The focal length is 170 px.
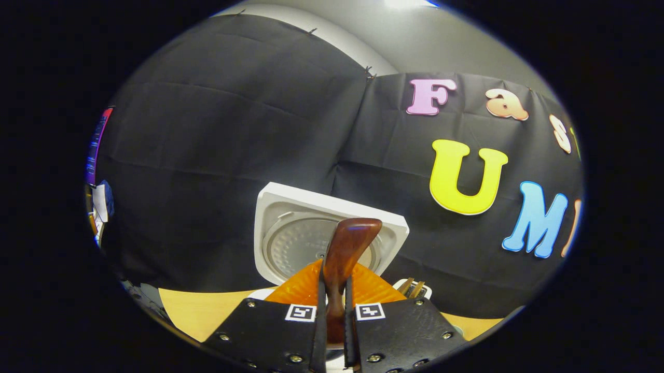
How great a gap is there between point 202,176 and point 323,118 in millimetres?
762

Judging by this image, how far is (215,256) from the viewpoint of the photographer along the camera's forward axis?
0.701 metres

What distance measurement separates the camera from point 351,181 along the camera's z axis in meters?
0.921

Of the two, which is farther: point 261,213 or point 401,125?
point 401,125

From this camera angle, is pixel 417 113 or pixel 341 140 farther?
pixel 341 140

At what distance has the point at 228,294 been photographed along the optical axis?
35.4 centimetres

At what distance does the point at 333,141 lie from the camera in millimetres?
1019

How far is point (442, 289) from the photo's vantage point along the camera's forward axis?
1.482 feet

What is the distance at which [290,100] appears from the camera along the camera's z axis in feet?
2.423

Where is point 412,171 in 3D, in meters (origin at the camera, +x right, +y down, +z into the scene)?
(0.353, -0.093, 0.680)

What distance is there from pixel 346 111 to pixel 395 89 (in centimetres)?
37.5

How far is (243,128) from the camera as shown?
0.645 metres

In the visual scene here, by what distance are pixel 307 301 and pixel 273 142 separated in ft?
2.728

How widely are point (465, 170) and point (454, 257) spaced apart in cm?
40.1

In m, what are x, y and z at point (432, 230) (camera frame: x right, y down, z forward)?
(0.404, 0.189, 0.571)

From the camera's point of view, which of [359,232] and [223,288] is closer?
[359,232]

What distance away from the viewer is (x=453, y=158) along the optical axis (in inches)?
21.26

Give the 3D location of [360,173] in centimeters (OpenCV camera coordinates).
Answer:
(14.9, -9.6, 88.5)

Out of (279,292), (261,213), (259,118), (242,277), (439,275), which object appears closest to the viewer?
(279,292)

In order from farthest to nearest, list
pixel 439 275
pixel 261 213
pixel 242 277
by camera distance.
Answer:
pixel 242 277, pixel 439 275, pixel 261 213

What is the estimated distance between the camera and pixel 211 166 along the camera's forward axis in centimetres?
60.4

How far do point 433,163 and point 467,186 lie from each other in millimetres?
187

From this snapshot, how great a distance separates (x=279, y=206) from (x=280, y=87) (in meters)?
0.800
